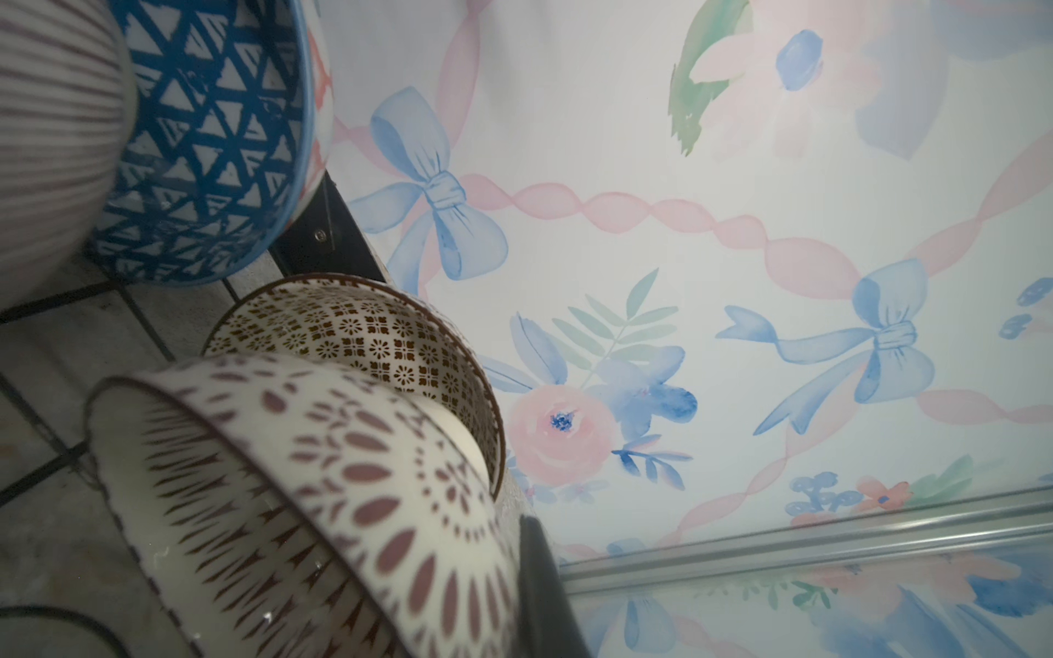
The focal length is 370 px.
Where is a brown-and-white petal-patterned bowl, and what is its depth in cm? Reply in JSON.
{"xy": [345, 318], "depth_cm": 16.7}
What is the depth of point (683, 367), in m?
0.36
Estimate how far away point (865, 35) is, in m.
0.23
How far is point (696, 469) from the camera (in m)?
0.42
